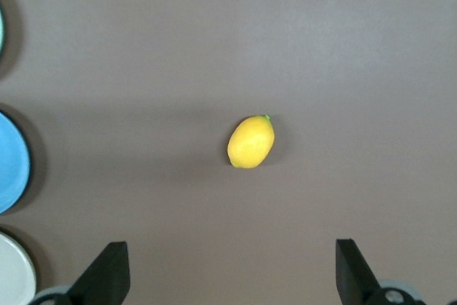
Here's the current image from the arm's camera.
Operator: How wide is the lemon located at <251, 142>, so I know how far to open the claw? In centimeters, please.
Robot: That'd be about 6.6 cm.
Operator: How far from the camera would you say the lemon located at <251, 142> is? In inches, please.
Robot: Close to 20.5 in.
